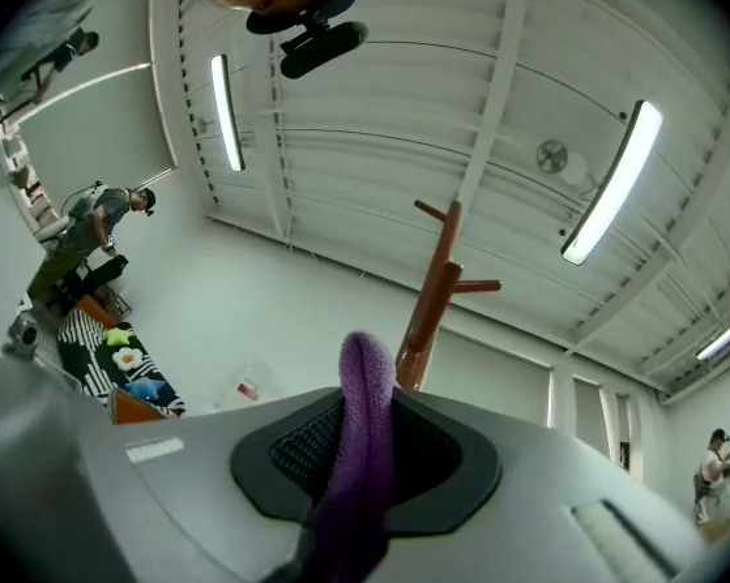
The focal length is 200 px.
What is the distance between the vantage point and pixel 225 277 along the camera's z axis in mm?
2055

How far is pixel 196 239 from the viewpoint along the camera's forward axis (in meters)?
2.501

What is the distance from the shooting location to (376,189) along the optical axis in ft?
5.254

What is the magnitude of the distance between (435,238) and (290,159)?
1.618 meters

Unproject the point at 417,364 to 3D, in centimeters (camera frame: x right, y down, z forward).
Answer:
(4.9, 6.9, 17.4)

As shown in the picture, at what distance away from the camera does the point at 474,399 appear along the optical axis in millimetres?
1406

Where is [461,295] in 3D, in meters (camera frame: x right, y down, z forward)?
(0.940, 0.037, 1.797)

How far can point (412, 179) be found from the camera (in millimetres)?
1410

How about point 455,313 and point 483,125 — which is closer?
point 483,125

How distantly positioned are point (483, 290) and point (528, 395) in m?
2.062

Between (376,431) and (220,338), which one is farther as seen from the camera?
(220,338)

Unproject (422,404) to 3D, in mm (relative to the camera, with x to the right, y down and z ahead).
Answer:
(26, 51, 80)

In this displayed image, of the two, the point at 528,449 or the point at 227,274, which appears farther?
the point at 227,274

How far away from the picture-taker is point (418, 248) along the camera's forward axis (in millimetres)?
1840

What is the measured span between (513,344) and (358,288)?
1772 millimetres

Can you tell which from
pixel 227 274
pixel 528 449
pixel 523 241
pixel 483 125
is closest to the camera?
pixel 528 449

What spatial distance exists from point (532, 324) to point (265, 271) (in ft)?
9.632

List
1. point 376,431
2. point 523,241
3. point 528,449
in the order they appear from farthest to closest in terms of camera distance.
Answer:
point 523,241
point 376,431
point 528,449

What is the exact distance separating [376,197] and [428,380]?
1.641m

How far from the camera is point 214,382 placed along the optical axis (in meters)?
1.323

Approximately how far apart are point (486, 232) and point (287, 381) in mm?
1994

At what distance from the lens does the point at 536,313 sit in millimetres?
1656

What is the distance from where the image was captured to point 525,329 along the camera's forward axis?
163.0 cm
